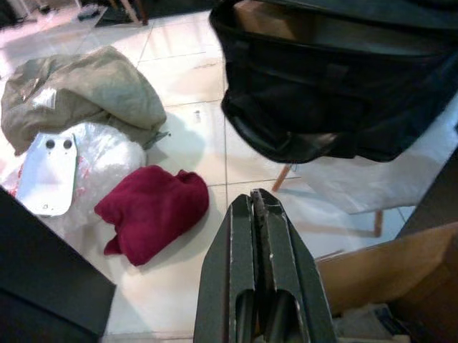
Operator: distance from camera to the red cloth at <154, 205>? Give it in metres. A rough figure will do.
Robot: approx. 0.85 m
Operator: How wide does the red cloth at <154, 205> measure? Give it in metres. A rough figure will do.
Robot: approx. 0.32 m
